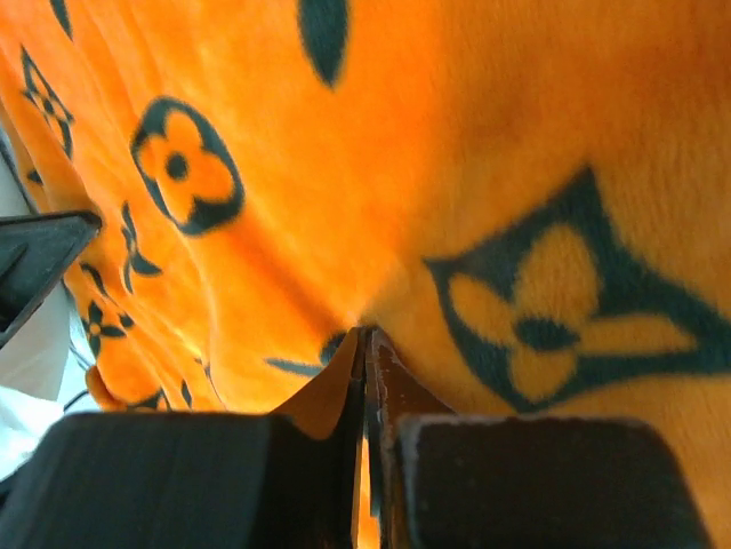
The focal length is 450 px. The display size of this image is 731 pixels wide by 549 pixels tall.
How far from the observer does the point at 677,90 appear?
7.4 centimetres

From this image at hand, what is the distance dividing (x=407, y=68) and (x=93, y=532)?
101 millimetres

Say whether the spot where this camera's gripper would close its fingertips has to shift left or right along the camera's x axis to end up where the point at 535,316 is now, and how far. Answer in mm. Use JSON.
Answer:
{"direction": "right", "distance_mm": 40}

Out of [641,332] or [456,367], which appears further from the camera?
[456,367]

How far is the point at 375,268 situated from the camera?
135 millimetres

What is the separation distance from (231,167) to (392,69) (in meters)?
0.079

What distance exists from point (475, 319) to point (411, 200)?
0.035m

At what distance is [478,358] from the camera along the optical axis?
0.395ft

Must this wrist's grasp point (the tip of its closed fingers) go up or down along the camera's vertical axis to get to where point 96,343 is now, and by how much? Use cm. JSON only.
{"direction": "down", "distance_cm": 2.9}

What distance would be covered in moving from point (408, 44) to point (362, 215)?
0.155ft

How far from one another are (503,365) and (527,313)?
1.7 cm

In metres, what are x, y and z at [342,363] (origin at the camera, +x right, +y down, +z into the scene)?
(-0.007, 0.020, 0.110)

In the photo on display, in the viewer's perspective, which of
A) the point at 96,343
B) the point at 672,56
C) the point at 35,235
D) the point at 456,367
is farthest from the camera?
the point at 96,343

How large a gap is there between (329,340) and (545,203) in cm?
9.1

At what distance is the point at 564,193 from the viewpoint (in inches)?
3.61

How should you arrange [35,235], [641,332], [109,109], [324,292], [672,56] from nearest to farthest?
[672,56]
[641,332]
[324,292]
[109,109]
[35,235]

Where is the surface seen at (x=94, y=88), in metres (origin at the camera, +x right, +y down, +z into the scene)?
(-0.125, -0.088, 0.201)

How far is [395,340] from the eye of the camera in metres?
0.138

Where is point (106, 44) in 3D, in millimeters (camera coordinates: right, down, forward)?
(-106, -96, 179)

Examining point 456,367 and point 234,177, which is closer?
point 456,367

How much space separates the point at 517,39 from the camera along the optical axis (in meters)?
0.085

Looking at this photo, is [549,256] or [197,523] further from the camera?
[549,256]

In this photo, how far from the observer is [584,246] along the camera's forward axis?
0.304 feet

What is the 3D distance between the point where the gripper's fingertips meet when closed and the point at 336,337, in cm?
1.3

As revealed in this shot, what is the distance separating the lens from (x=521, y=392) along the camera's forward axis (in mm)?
116

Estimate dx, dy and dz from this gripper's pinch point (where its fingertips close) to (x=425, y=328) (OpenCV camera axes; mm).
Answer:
(17, -5, -20)

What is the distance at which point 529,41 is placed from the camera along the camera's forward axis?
0.084 m
